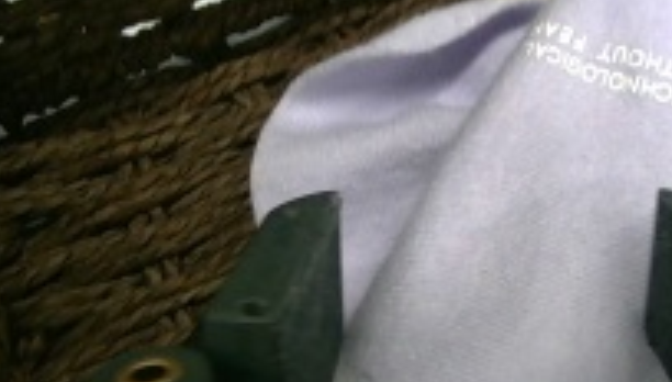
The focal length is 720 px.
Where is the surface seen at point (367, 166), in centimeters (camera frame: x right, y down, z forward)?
(0.6, -0.4, 12.8)

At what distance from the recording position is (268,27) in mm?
166

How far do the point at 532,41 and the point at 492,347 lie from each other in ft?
0.16

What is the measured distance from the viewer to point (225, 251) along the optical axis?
151mm

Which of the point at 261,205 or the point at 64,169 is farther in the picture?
the point at 64,169

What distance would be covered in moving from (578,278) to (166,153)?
9.8cm

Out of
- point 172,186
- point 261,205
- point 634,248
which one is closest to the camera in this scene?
point 634,248

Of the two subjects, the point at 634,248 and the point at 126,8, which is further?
the point at 126,8

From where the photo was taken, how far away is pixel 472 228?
0.10 metres

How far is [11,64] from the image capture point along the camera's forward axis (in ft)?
0.50

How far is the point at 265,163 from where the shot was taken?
0.450 ft

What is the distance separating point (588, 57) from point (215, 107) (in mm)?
84

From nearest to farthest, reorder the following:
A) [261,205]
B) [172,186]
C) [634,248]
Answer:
1. [634,248]
2. [261,205]
3. [172,186]

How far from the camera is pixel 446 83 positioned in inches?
5.04

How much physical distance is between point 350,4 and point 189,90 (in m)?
0.04

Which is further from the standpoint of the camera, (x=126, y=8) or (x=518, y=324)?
(x=126, y=8)

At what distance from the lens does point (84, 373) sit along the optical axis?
0.15 meters

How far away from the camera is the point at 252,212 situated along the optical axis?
15.3 centimetres

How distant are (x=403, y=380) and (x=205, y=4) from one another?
0.10m

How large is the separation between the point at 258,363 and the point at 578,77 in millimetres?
66

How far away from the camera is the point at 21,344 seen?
0.15m

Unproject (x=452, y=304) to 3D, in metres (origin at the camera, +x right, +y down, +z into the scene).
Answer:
(0.016, 0.016, 0.096)

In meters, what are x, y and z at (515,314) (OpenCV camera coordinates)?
(0.025, 0.017, 0.095)
